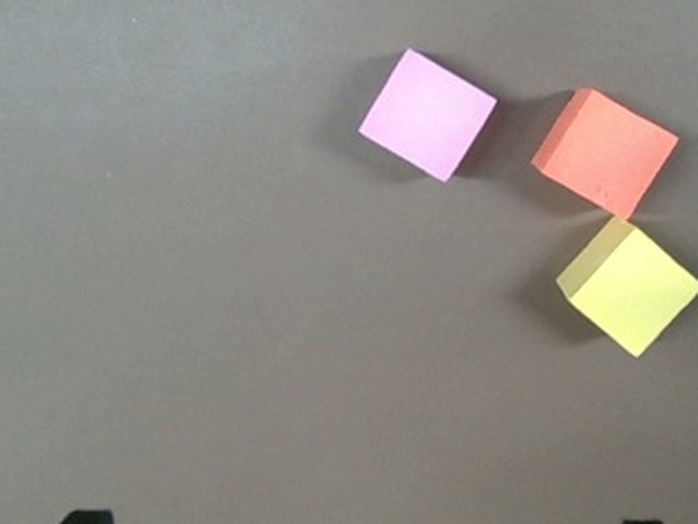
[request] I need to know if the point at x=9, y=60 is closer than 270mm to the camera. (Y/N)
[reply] N
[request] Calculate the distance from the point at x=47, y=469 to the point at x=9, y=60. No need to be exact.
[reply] 300mm
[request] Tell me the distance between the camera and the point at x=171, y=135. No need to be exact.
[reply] 600mm
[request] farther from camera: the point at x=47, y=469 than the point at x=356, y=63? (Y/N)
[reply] Y
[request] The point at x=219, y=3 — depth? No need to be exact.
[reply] 577mm
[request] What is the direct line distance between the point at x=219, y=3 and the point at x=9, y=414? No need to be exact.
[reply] 339mm
